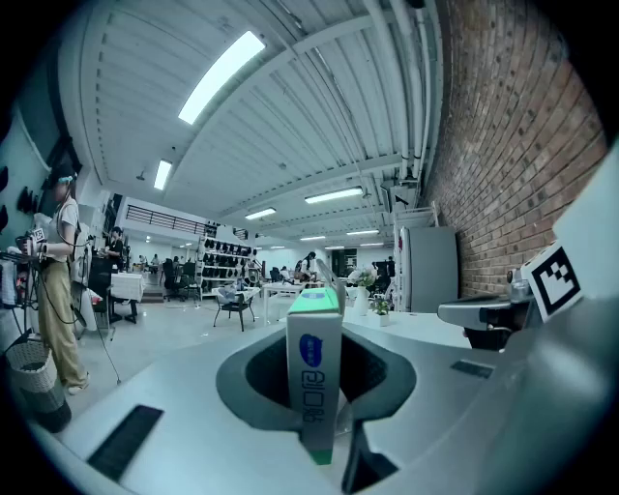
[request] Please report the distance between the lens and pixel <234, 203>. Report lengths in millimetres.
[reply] 3912 mm
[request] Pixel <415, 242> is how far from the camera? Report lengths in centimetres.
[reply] 133.4 cm
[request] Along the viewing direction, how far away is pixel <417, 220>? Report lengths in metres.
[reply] 1.983 m
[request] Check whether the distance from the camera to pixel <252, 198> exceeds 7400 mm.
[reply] no
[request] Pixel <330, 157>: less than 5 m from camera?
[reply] yes
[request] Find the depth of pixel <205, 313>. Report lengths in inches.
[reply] 98.8 in
